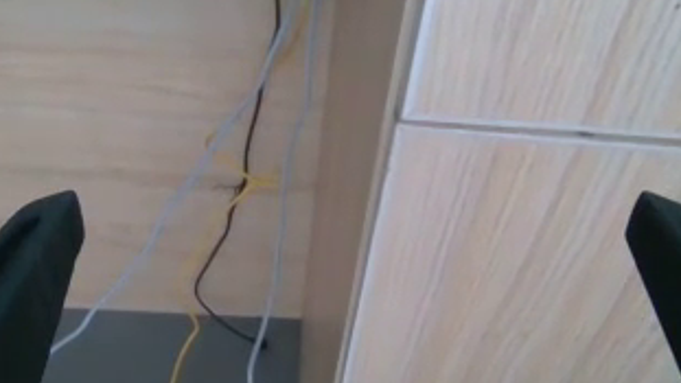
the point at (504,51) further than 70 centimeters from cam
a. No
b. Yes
a
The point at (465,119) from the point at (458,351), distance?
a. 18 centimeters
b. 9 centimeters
a
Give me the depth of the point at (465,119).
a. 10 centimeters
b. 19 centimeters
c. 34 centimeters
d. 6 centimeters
c
